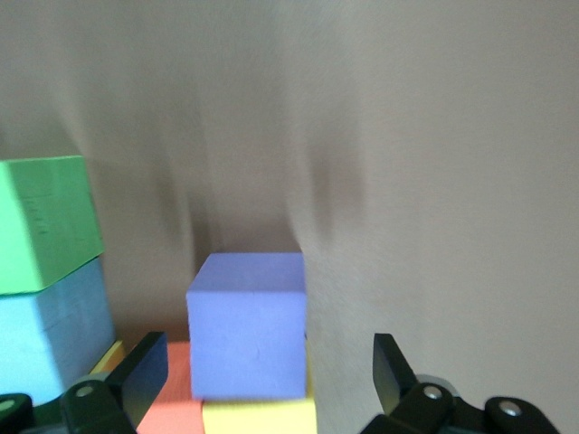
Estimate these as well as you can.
Which edge should a side-to-side scan start from, right or left, if the purple block at (246, 297) is meant to come after the light blue block at (57, 330)?
left

Starting at the green block at (49, 225) in the picture, which direction, right or left, leads horizontally to the purple block at (246, 297)?
right

Compared with the spot now at the image centre, does the light blue block at (57, 330) slip out of the picture earlier or later when the camera turns left?
later

If the green block at (49, 225) must leave the photo by the nearest side, which way does it travel, left or right?
left

